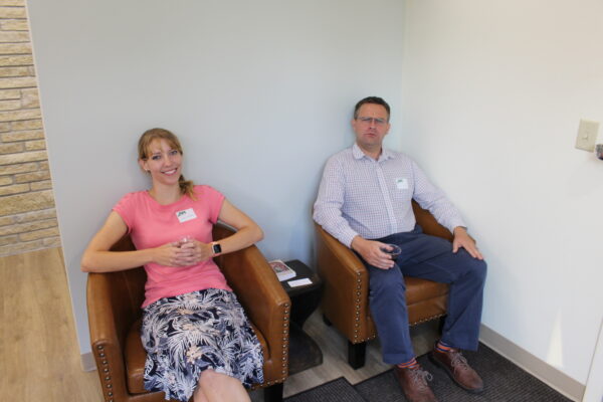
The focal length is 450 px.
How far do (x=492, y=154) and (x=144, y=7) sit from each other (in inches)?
72.6

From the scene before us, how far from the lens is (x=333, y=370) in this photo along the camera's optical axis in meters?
2.35

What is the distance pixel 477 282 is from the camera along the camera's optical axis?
7.44 ft

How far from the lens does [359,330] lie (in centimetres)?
223

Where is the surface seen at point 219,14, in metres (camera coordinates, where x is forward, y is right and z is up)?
(2.24, -0.40, 0.92)

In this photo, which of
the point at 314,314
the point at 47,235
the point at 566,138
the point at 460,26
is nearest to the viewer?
the point at 566,138

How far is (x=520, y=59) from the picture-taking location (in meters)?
2.14

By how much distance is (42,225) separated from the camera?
373 centimetres

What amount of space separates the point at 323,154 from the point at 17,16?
8.17ft

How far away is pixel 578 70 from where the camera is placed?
1916 millimetres

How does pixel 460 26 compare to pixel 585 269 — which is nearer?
pixel 585 269

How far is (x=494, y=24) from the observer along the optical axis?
2238 millimetres

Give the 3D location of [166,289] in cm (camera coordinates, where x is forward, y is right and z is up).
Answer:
(199, -59, -39)

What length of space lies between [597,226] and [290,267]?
1495 millimetres

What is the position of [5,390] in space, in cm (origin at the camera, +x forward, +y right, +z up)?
(222, -145, -93)

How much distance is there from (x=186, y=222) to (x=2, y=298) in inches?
72.4

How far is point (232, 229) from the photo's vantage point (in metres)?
2.29

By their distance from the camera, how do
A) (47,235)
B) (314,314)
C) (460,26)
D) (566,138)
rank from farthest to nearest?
(47,235)
(314,314)
(460,26)
(566,138)

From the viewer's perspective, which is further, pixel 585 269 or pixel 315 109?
pixel 315 109

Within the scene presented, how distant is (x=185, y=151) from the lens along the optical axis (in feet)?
7.60

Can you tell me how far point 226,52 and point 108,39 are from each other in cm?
56

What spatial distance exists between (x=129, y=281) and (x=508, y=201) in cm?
188

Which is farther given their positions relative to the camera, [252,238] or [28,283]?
[28,283]
